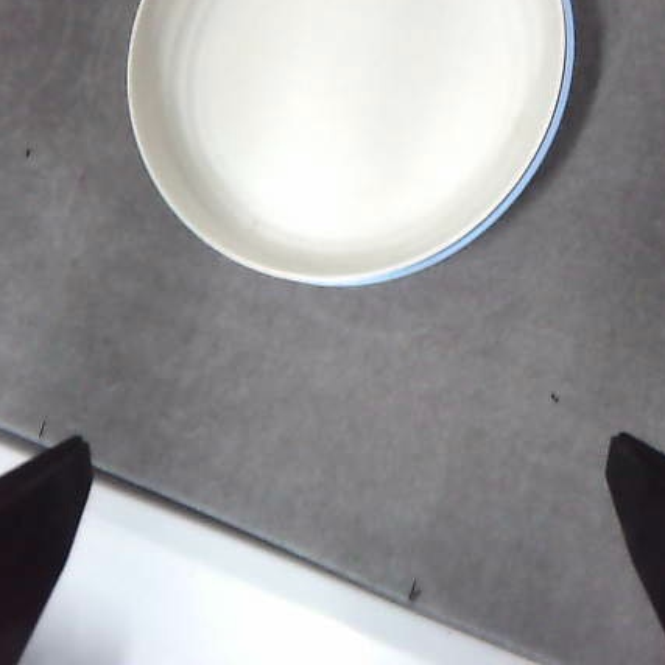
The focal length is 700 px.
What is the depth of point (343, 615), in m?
0.328
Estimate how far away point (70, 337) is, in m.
0.391
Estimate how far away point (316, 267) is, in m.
0.325
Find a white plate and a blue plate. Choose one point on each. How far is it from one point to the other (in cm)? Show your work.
White plate: at (344, 87), depth ≈ 34.5 cm
Blue plate: at (556, 87), depth ≈ 30.4 cm
Offset across the image ≈ 9.2 cm
Depth offset = 34.5 − 30.4 = 4.1 cm
Distance = √(offset across the image² + depth offset²) = √(9.2² + 4.1²) = 10.1 cm
